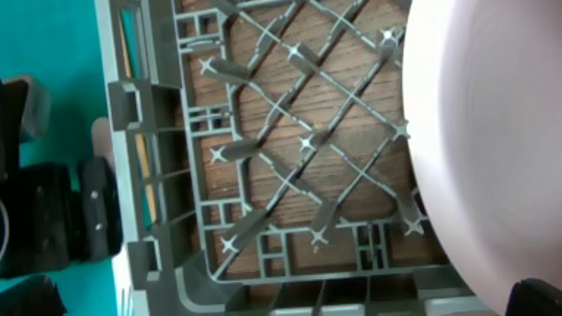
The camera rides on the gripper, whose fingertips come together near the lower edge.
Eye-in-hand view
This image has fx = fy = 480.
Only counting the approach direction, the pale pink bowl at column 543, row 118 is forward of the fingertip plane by 12.7 centimeters.
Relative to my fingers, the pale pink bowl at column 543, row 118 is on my right.
